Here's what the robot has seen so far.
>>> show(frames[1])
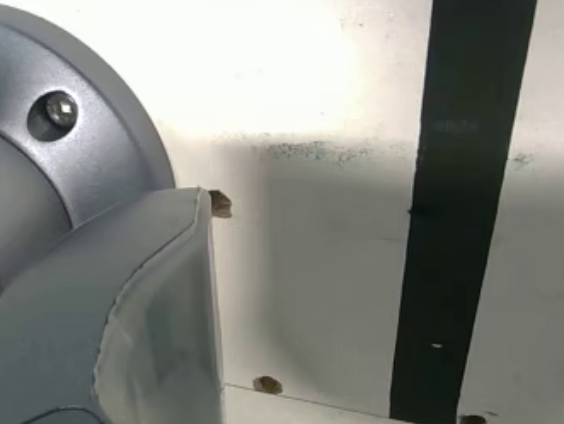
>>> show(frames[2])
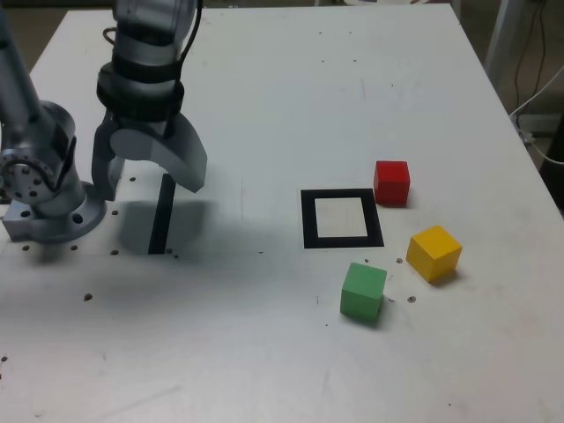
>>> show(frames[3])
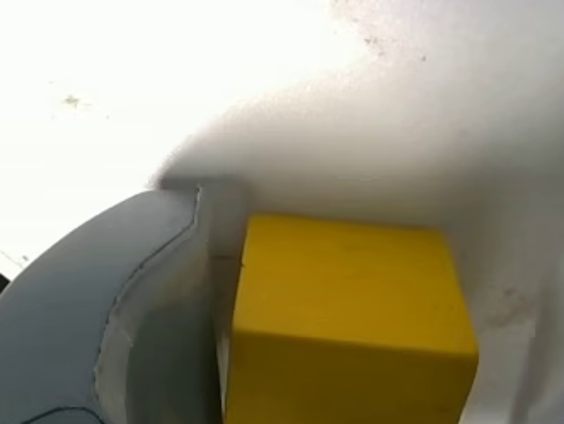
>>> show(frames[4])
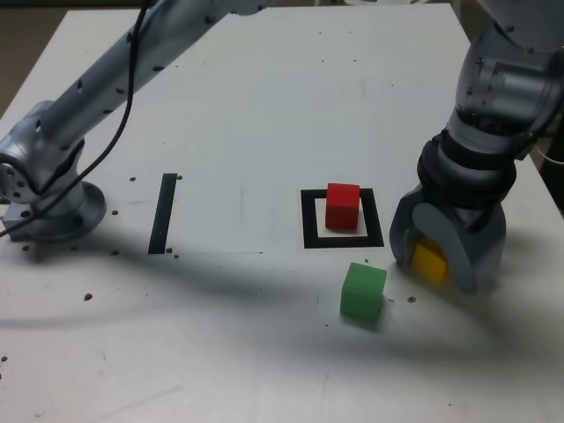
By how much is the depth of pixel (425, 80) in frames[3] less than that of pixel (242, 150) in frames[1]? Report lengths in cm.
5.0 cm
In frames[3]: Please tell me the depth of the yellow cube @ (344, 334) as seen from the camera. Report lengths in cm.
Around 10.7 cm
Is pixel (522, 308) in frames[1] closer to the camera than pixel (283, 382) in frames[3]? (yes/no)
No
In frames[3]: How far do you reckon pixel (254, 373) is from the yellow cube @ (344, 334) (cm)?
Around 1.6 cm
